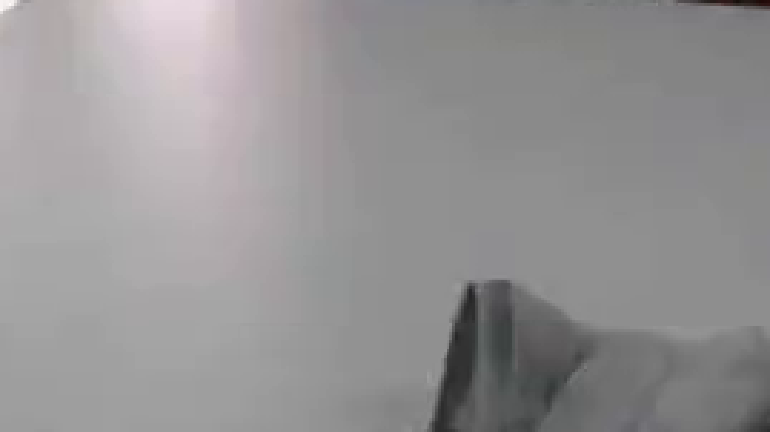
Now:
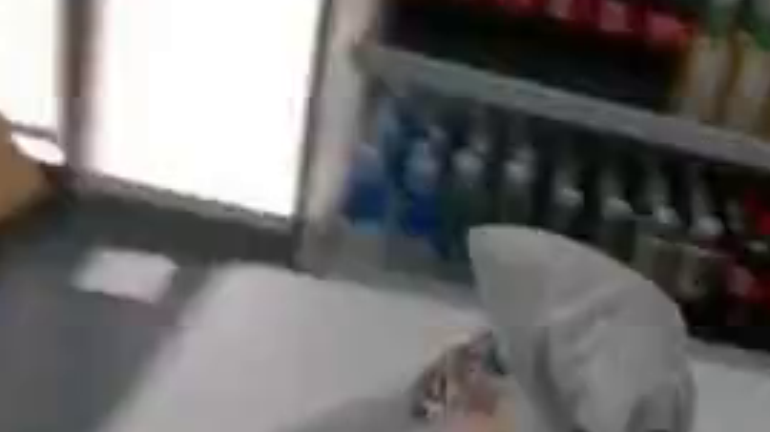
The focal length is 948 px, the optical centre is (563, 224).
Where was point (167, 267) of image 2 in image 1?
hidden
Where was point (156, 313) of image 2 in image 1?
hidden
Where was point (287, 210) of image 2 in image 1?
hidden
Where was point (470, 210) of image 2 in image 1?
hidden
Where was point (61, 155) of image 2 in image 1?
hidden
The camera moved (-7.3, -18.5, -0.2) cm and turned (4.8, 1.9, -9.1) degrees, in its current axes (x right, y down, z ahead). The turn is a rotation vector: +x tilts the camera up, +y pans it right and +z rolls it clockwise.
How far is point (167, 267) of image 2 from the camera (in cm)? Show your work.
In image 1: hidden, so can't triangulate
Depth by eye ≈ 187.7 cm
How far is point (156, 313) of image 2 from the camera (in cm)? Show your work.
In image 1: hidden, so can't triangulate
Depth by eye ≈ 176.2 cm
